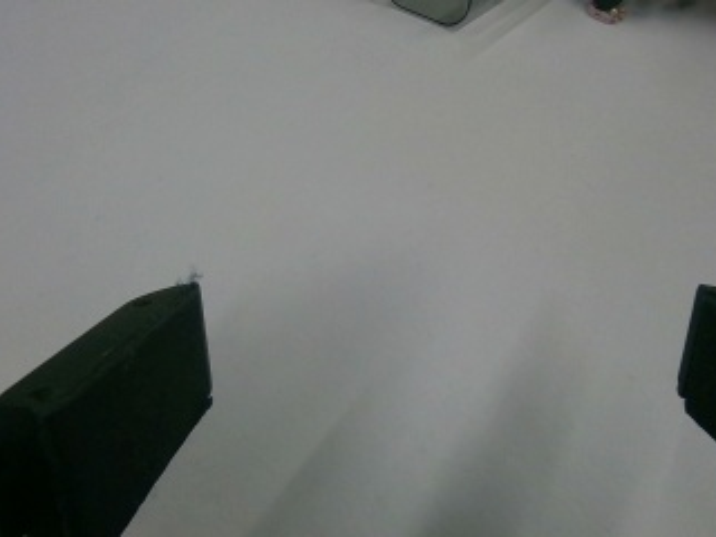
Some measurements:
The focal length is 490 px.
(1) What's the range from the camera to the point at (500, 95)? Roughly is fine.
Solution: Approximately 10 inches.
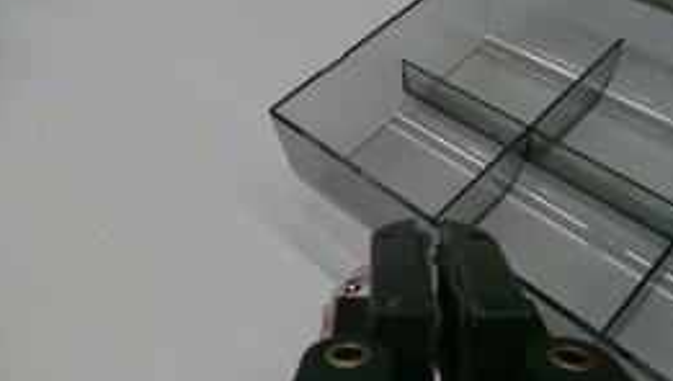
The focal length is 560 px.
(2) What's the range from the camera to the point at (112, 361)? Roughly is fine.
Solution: Approximately 8 inches.
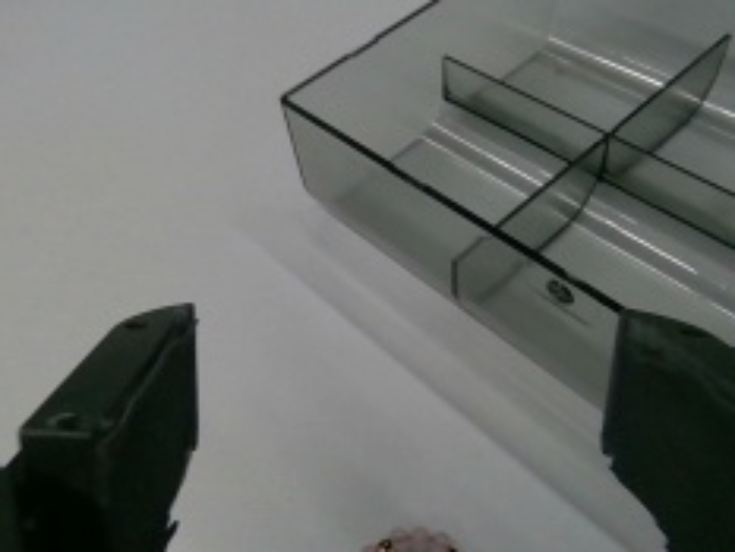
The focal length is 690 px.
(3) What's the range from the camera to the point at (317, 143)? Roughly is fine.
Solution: Approximately 7 inches.
